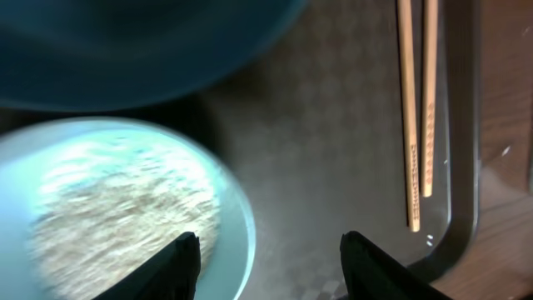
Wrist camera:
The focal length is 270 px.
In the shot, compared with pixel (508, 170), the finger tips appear lower.
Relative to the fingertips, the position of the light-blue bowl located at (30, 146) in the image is higher.
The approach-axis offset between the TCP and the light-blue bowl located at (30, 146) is 42 mm.
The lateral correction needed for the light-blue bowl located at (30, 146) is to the left.
